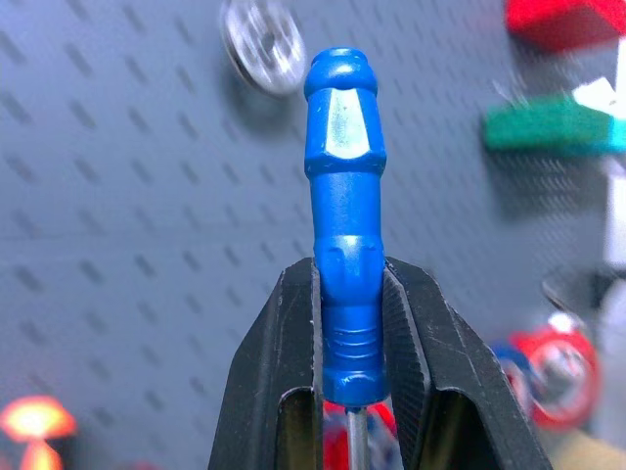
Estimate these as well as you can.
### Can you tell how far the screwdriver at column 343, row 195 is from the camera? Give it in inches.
Approximately 3.7 inches

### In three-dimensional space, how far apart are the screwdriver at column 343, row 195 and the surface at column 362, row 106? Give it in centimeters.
Approximately 2.4 centimeters

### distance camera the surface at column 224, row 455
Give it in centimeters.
Approximately 5.5 centimeters

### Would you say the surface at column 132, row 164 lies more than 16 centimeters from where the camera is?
Yes

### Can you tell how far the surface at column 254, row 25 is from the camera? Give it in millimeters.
Approximately 256 millimeters

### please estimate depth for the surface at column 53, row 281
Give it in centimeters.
Approximately 22.1 centimeters

